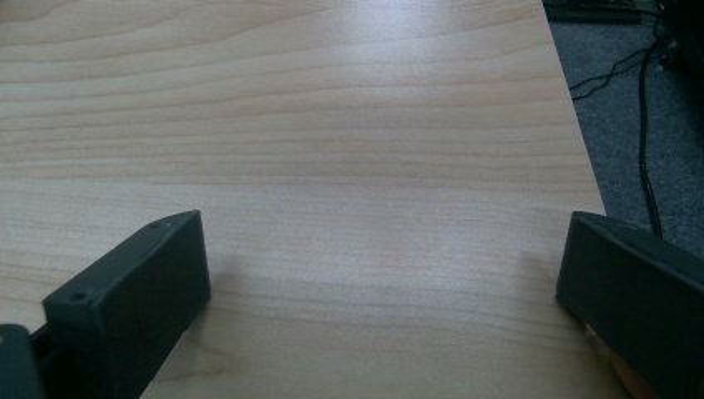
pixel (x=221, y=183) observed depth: 11.3 centimetres
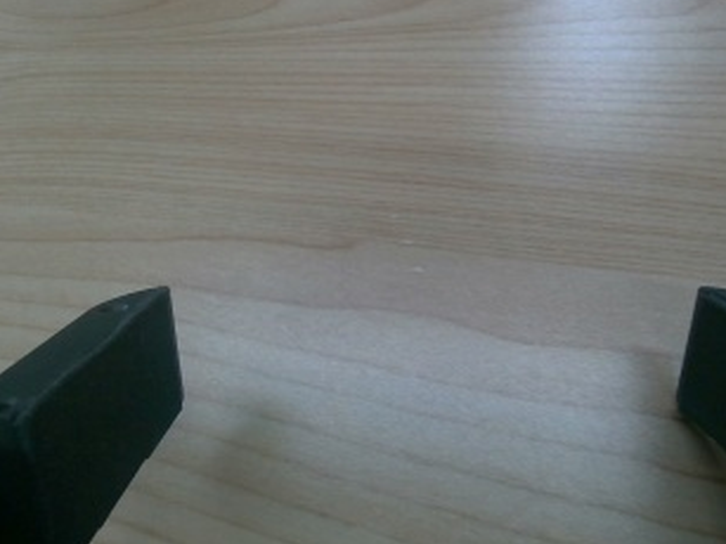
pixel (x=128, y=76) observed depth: 16.8 centimetres
